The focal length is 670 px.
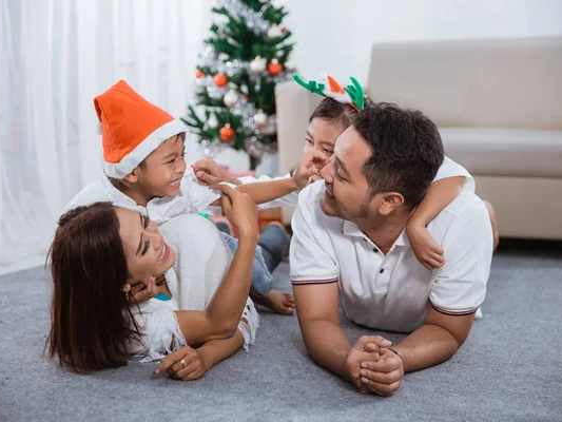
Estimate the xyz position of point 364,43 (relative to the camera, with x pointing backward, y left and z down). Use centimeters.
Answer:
(-436, -54, -109)

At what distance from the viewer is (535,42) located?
10.9 feet

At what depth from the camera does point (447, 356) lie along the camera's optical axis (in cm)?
153

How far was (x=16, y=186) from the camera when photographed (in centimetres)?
286

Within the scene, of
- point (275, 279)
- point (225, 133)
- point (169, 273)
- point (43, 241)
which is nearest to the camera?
point (169, 273)

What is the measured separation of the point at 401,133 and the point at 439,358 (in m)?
0.51

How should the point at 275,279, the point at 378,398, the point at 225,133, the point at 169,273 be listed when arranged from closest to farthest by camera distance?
the point at 378,398, the point at 169,273, the point at 275,279, the point at 225,133

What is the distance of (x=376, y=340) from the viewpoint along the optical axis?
1.33 m

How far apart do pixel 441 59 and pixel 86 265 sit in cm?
251

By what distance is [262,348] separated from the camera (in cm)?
169

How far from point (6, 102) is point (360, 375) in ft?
6.84

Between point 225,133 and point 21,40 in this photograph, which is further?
point 225,133

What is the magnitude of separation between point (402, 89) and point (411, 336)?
2.19 m

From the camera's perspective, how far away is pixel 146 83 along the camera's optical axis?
3.47m

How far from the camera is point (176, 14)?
12.0ft

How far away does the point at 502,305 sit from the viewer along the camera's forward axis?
2.10m

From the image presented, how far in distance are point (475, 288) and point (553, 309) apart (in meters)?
0.73

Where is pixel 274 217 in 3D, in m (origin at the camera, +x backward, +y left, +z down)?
(-3.06, 0.03, 0.03)

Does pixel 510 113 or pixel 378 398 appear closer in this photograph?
pixel 378 398

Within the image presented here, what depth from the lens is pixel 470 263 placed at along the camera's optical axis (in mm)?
1460

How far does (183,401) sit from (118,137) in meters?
0.73

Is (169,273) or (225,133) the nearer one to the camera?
(169,273)

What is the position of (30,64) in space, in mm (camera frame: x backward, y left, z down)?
(-2836, 1062, -618)
